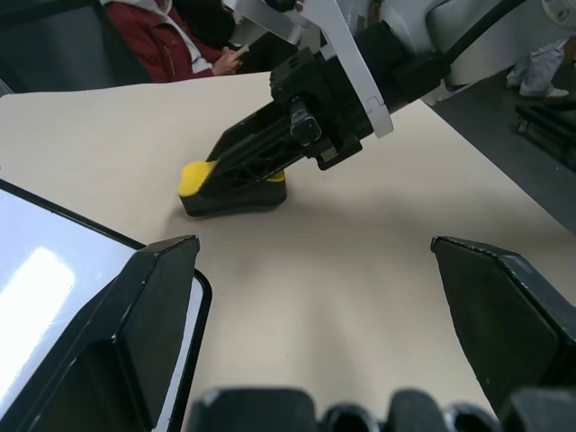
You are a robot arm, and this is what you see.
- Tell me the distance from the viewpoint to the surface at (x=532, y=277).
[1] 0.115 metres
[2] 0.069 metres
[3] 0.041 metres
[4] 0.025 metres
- [2]
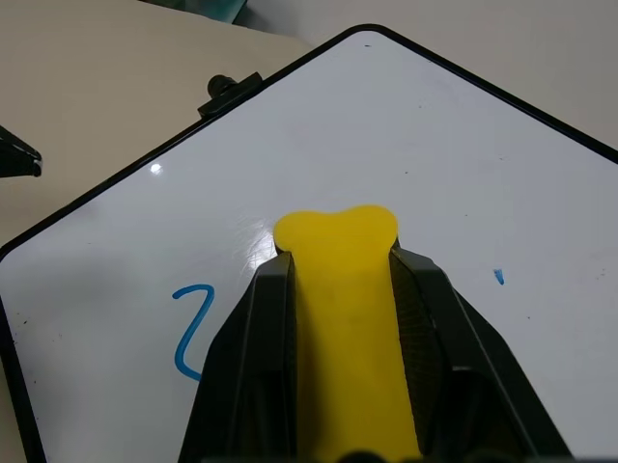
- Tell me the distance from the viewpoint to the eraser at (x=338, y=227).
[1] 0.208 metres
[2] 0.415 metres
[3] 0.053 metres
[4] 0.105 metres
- [4]
